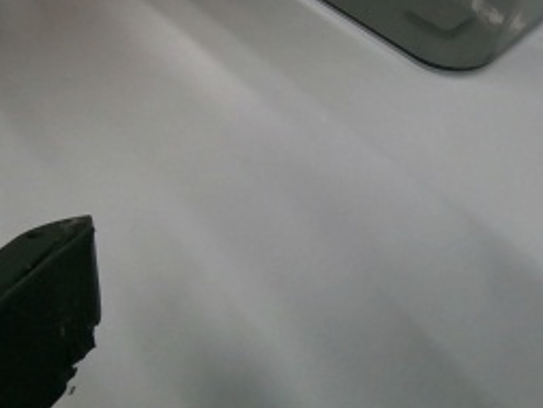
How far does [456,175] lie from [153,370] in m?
0.106

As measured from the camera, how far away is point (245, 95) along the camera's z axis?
16.8cm

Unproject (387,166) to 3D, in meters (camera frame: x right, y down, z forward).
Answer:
(0.037, -0.012, 0.150)

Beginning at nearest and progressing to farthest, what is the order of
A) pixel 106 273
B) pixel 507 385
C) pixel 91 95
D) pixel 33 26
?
pixel 507 385
pixel 106 273
pixel 91 95
pixel 33 26

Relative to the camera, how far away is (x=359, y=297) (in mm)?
127

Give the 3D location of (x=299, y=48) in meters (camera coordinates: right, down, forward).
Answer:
(0.011, -0.061, 0.180)

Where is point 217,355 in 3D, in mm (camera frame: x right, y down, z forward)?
(-14, 39, 121)

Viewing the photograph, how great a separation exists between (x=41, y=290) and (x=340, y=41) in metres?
0.149

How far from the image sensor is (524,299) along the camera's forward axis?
0.409ft

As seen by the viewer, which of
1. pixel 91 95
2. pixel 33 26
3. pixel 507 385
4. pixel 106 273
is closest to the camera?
pixel 507 385

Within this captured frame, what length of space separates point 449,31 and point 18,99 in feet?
0.547

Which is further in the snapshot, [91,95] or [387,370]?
[91,95]

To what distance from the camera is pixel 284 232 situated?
0.138m

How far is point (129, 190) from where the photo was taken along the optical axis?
5.85 inches

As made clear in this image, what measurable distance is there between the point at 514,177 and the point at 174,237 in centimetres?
10.7

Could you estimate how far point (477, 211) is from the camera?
0.140 meters

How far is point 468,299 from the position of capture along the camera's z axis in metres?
0.126

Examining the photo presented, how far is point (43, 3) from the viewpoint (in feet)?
0.661

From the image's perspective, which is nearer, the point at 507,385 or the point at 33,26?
the point at 507,385

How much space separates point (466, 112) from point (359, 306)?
0.082 metres

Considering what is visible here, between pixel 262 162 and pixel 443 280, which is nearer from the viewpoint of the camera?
pixel 443 280

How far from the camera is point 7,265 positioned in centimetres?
6.8

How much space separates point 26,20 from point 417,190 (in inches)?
6.83
